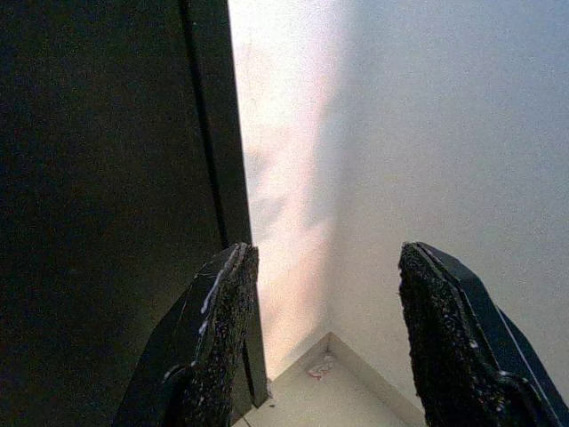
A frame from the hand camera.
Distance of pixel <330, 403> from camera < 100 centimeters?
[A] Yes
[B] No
A
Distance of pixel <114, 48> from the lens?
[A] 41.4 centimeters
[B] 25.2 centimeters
B
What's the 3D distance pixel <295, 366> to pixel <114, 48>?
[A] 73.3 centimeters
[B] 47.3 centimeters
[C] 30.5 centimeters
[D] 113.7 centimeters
A
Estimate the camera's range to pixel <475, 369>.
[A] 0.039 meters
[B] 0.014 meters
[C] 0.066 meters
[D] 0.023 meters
C
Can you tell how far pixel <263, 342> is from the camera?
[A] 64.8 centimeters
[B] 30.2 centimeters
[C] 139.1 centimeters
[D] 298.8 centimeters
A
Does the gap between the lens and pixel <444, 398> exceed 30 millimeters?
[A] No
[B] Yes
B
